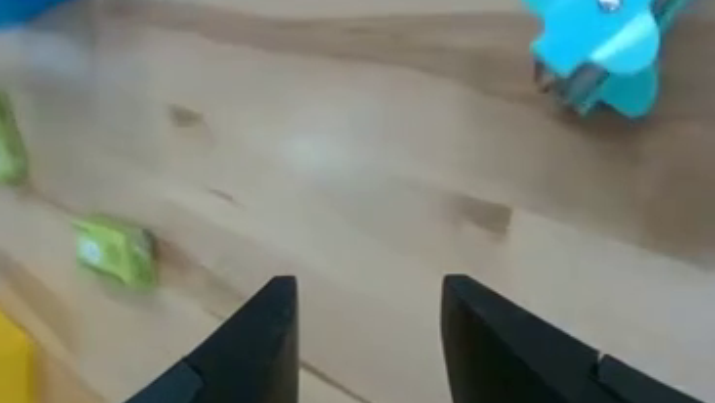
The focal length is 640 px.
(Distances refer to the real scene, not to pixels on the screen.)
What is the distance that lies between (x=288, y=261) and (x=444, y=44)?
10.7cm

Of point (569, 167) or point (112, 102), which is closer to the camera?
point (569, 167)

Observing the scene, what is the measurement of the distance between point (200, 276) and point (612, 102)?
7.63 inches

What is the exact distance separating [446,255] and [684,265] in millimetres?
74

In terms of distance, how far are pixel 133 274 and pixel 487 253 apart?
0.570 feet

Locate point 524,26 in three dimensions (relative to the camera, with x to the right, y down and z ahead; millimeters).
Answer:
(50, -53, 194)

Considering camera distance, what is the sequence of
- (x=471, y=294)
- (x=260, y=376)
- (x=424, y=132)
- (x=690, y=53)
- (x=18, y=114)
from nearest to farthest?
(x=260, y=376) < (x=471, y=294) < (x=690, y=53) < (x=424, y=132) < (x=18, y=114)

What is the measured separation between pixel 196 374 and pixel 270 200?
0.633 ft

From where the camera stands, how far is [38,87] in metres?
0.352

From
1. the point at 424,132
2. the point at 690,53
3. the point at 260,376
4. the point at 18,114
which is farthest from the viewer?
the point at 18,114

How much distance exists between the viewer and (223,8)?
0.258 m

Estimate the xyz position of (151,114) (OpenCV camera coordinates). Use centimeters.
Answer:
(-9.7, -4.1, 29.4)

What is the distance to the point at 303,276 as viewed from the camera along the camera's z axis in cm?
25.7

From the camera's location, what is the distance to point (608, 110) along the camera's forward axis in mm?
178

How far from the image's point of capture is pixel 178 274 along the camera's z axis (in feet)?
0.980

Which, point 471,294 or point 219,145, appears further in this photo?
point 219,145

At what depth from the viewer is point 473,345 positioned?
91 mm

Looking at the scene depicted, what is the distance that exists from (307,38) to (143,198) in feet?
0.410

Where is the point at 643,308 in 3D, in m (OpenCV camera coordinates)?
(0.078, 0.029, 0.179)

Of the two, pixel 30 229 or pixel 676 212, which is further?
pixel 30 229

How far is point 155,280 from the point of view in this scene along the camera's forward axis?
0.309 m

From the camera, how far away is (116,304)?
0.334 metres

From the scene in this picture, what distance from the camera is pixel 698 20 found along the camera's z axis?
161 millimetres
